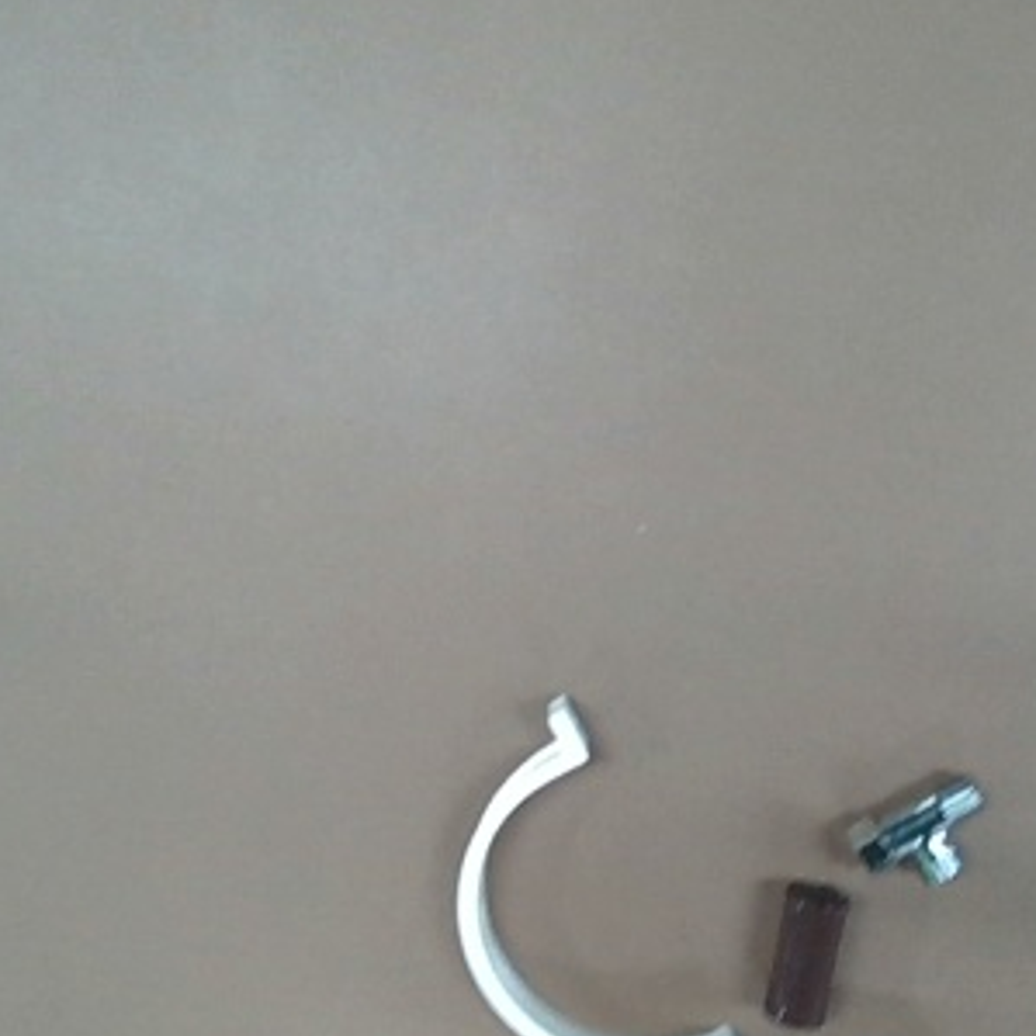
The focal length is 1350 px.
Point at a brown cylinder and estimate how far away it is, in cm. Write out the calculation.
Pixel: (812, 930)
Edges: (790, 1027), (820, 884)
Span in the image = √((820 - 790)² + (1027 - 884)²) = 146 px
Physical span ≈ 6.5 cm
Depth = focal length × physical span / span in the image = 1350 × 6.5 / 146 = 60.1 cm
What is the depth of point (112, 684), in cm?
60.5
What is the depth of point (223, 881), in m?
0.62
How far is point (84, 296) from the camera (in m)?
0.57
